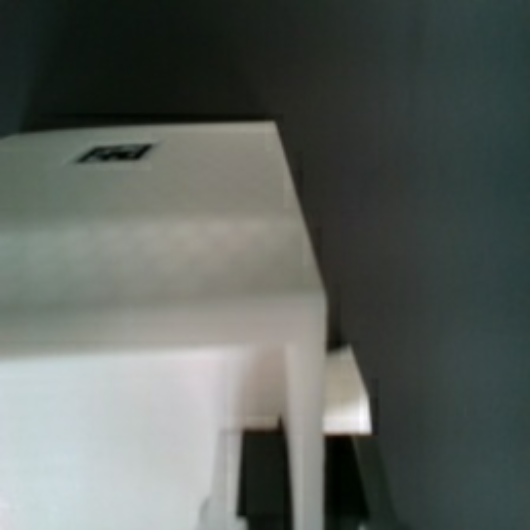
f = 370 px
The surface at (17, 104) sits 16.2 centimeters from the camera.
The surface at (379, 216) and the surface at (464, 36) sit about 5.7 centimeters from each other.
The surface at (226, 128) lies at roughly 16.7 centimeters from the camera.
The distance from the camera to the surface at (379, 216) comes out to 17.9 centimeters.
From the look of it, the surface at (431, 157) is 17.6 centimeters from the camera.
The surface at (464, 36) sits 16.7 centimeters from the camera.
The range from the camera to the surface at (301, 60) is 16.5 centimeters.
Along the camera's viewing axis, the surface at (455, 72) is 17.0 centimeters out.
